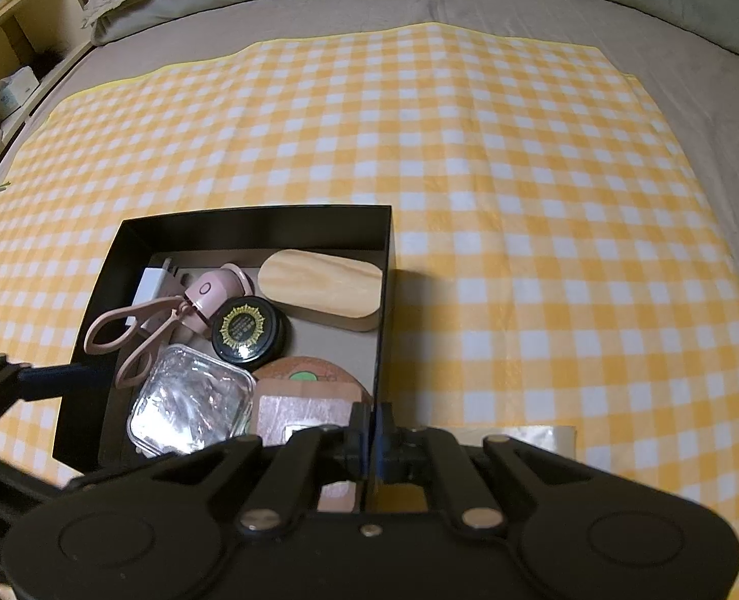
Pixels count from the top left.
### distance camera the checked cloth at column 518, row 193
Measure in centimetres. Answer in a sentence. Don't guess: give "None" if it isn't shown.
Along the camera's viewing axis, the checked cloth at column 518, row 193 is 28.9 centimetres out.

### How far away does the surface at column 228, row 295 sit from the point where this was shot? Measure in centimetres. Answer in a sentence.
The surface at column 228, row 295 is at a depth of 25.2 centimetres.

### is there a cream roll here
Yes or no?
No.

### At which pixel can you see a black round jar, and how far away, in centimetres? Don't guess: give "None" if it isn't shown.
column 247, row 329, 23.5 centimetres

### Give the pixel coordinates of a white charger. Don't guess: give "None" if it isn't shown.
column 149, row 283

